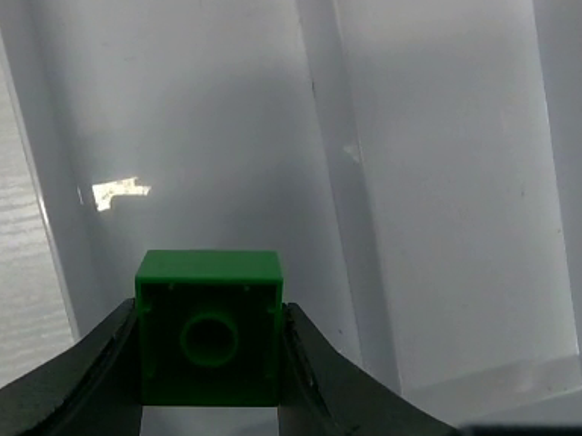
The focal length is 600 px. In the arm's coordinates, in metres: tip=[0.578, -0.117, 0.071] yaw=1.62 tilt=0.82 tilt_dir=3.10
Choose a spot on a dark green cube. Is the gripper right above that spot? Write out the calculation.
Dark green cube: pixel (209, 305)
Spot straight below the gripper: (212, 311)
Offset right in the picture ≈ -0.002 m
Offset up in the picture ≈ 0.006 m
Picture right, in the arm's axes = (cos(yaw), sin(yaw)) = (cos(1.62), sin(1.62)) = (-0.049, 0.999)
Picture up, in the arm's axes = (-sin(yaw), cos(yaw)) = (-0.999, -0.049)
Move = offset right × picture right + offset up × picture up = -0.002 × (-0.049, 0.999) + 0.006 × (-0.999, -0.049) = (-0.006, -0.002) m
New position = tip + move = (0.578, -0.117) + (-0.006, -0.002) = (0.572, -0.119) m
Length of the move = √((-0.006)² + (-0.002)²) = 0.006 m
Lined up (within 0.02 m)? 0.006 < 0.02, so yes
